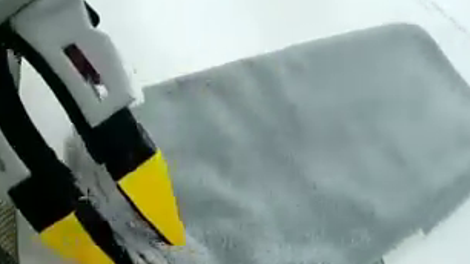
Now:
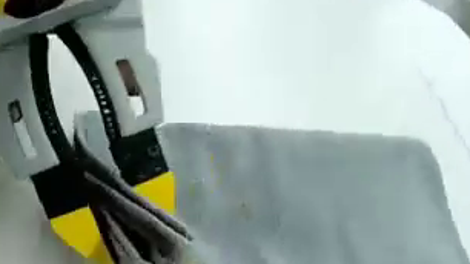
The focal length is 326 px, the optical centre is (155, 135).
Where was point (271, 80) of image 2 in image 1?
[247, 16]
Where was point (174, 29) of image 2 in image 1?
[140, 4]
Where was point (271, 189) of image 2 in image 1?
[284, 107]
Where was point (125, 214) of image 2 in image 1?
moved
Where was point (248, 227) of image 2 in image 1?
[275, 147]
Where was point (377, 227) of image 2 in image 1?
[399, 111]
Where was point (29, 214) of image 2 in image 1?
hidden
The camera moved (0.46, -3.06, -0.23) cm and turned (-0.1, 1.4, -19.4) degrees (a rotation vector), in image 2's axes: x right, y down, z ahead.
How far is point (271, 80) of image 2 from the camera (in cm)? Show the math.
In image 1: (247, 16)
Lens distortion: too large to triangulate
Depth by eye ≈ 32.1 cm
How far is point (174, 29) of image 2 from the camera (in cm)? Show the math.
In image 1: (140, 4)
Lens distortion: too large to triangulate
Depth by eye ≈ 36.2 cm
